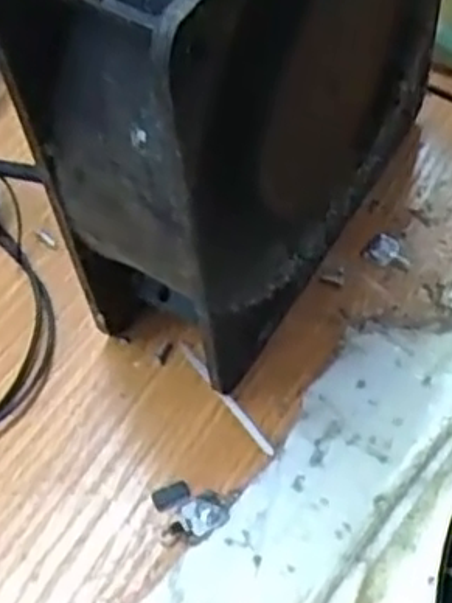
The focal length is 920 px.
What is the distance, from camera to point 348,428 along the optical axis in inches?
8.95

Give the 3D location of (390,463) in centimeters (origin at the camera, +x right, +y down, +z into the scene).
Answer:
(4.0, 4.0, 22.2)

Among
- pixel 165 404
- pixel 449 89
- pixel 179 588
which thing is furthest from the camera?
pixel 449 89

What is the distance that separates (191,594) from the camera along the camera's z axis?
0.681 feet

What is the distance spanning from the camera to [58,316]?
25.2 centimetres

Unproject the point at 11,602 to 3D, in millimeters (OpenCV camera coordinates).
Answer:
(-48, 68, 212)

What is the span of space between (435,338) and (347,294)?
0.091 feet

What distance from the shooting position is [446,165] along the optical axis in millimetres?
275

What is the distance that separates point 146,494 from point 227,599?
33 mm

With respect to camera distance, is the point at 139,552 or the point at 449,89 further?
the point at 449,89

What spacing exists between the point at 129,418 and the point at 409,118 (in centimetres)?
12.3

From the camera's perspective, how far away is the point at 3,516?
223 millimetres

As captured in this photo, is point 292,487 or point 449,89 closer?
point 292,487

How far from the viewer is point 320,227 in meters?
0.260

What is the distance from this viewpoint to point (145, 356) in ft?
0.802

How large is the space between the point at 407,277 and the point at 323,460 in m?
0.061

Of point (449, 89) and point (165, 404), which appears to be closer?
point (165, 404)

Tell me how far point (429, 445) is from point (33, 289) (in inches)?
4.49

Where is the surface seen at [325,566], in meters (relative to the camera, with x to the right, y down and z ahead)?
(0.023, 0.061, 0.209)

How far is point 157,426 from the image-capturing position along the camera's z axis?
234mm

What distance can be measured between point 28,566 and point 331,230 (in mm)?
119

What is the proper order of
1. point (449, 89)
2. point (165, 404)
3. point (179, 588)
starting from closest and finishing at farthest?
point (179, 588)
point (165, 404)
point (449, 89)

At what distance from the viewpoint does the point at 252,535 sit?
0.702ft
